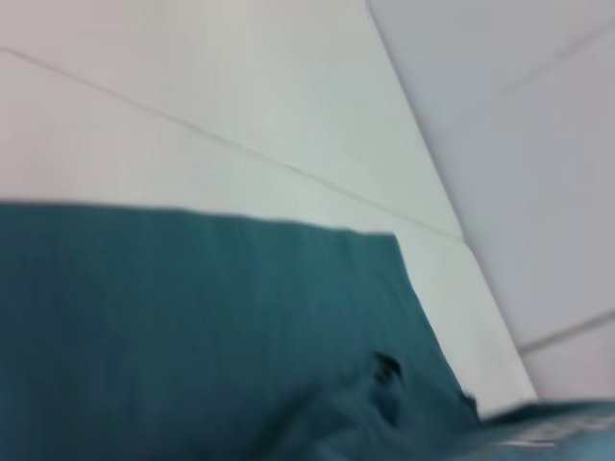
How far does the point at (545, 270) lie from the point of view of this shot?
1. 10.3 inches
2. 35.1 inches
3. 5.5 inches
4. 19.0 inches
2. 35.1 inches
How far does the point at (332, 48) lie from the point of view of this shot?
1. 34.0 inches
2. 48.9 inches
1. 34.0 inches
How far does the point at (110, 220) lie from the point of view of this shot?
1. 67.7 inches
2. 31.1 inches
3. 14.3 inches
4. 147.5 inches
3. 14.3 inches
